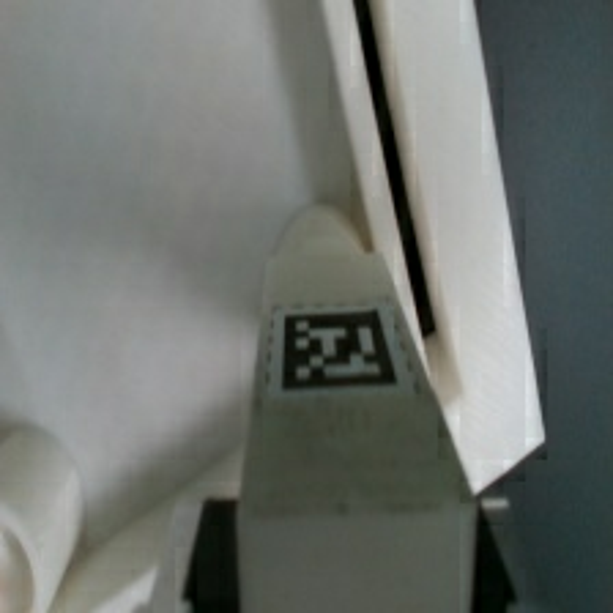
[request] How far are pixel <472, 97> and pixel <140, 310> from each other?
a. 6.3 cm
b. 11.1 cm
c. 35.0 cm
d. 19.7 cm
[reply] b.
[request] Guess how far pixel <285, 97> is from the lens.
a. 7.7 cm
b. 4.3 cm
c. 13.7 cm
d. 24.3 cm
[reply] c.
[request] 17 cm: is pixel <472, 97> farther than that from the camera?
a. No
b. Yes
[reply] a.
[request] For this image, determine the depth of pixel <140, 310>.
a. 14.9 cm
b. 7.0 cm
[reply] a.
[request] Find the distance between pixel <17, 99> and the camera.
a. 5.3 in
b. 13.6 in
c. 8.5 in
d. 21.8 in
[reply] a.
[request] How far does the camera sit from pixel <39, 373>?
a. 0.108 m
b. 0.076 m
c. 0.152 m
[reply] c.
